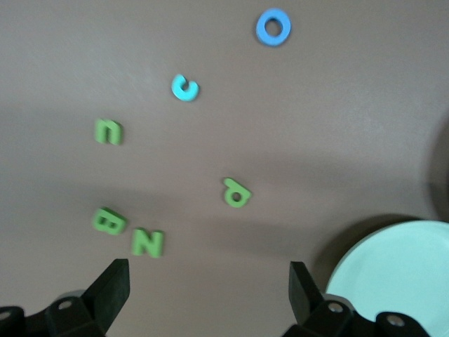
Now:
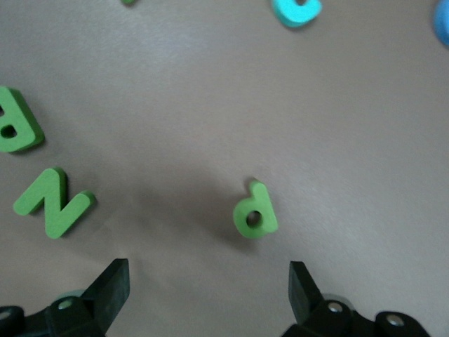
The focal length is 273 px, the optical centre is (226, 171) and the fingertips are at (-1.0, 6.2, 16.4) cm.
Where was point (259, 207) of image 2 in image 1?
[235, 190]
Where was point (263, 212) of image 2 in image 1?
[238, 191]
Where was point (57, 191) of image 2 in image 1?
[144, 237]
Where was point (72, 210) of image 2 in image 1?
[155, 241]
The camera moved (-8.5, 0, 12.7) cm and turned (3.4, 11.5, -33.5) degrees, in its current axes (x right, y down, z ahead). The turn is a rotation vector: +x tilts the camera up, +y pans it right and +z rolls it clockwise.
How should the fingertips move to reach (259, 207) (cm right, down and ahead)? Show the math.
Match in image 1: (235, 190)
Lens distortion: small
With the camera's turn undone = (235, 190) rotated by (-3.4, -11.5, 33.5) degrees = (166, 192)
Disparity in x = 166 − 259 = -93 px
Pixels from centre = 166 − 226 = -60 px
Depth = (focal length × move right − pixels from centre × move ahead) ÷ disparity = (273 × (-8.5) − (-60) × 12.7) ÷ (-93) = (-2320.5 − (-762)) ÷ (-93) = -1558.5 ÷ (-93) = 16.8 cm
Right of the camera = (x − centre x) × depth ÷ focal length = (259 − 226) × 16.8 ÷ 273 = 2.0 cm
Down from the camera = (y − centre y) × depth ÷ focal length = (207 − 171) × 16.8 ÷ 273 = 2.2 cm
From the fingertips = (right, down, depth) − fingertips = (2.0, 2.2, 16.8) − (-1.0, 6.2, 16.4) = (3.0, -4.0, 0.4) cm
Between the fingers? no
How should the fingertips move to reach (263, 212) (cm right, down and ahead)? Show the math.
Match in image 1: (238, 191)
Lens distortion: small
With the camera's turn undone = (238, 191) rotated by (-3.4, -11.5, 33.5) degrees = (168, 194)
Disparity in x = 168 − 263 = -95 px
Pixels from centre = 168 − 226 = -58 px
Depth = (focal length × move right − pixels from centre × move ahead) ÷ disparity = (273 × (-8.5) − (-58) × 12.7) ÷ (-95) = (-2320.5 − (-736.6)) ÷ (-95) = -1583.9 ÷ (-95) = 16.7 cm
Right of the camera = (x − centre x) × depth ÷ focal length = (263 − 226) × 16.7 ÷ 273 = 2.3 cm
Down from the camera = (y − centre y) × depth ÷ focal length = (212 − 171) × 16.7 ÷ 273 = 2.5 cm
From the fingertips = (right, down, depth) − fingertips = (2.3, 2.5, 16.7) − (-1.0, 6.2, 16.4) = (3.3, -3.7, 0.3) cm
Between the fingers? no
